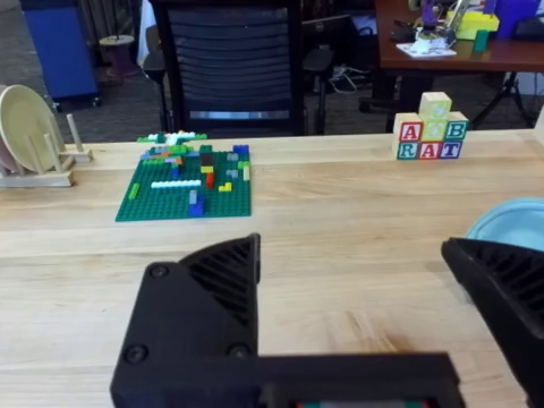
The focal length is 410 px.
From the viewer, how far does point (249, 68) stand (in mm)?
1394

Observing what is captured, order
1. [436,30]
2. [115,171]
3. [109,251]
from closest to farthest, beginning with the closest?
[109,251]
[115,171]
[436,30]

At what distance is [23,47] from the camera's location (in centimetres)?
399.4

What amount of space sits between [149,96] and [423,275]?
115.24 inches

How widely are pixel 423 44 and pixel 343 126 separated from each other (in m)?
0.95

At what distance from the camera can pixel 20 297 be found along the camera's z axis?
0.39 metres

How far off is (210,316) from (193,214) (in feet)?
1.24

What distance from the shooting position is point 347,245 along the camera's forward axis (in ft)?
1.44

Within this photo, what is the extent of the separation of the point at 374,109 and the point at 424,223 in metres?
2.25

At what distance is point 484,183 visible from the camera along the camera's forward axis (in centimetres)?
53.5

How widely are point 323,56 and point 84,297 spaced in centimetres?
130.7

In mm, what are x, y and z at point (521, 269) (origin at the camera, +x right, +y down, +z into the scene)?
(89, 23, 149)

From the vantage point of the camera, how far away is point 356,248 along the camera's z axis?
0.44 meters

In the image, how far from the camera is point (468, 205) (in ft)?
1.62

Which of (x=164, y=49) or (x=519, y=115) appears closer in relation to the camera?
(x=164, y=49)

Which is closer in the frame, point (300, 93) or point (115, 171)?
point (115, 171)

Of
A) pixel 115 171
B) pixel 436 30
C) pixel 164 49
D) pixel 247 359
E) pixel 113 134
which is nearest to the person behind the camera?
pixel 247 359

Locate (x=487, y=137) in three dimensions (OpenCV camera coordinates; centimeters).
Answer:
(32.9, -10.1, 63.7)

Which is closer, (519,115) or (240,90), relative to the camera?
(240,90)

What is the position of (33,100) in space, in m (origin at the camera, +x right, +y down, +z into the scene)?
(-0.334, -0.145, 0.573)

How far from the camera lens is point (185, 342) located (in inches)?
4.20

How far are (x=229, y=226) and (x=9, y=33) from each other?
202.80 inches

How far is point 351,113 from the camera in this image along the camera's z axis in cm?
258.7
